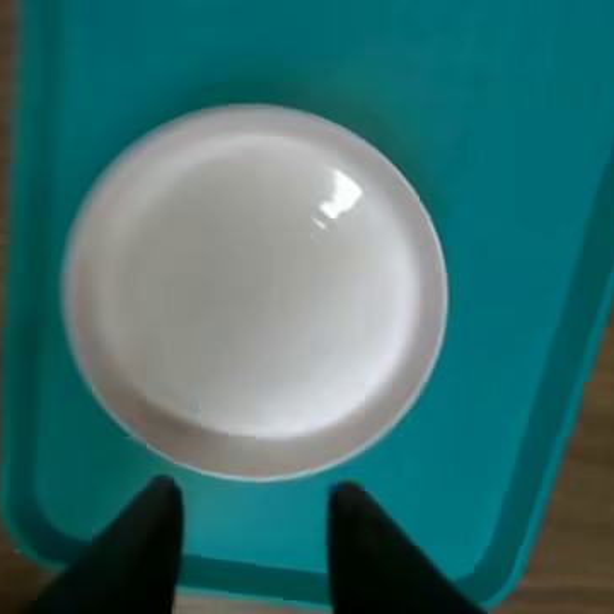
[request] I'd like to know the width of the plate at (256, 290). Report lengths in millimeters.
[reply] 194
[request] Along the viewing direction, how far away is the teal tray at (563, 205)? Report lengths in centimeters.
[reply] 28.2
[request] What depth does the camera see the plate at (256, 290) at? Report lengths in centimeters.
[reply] 28.8
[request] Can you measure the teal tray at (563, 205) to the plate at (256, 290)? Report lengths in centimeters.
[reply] 16.3
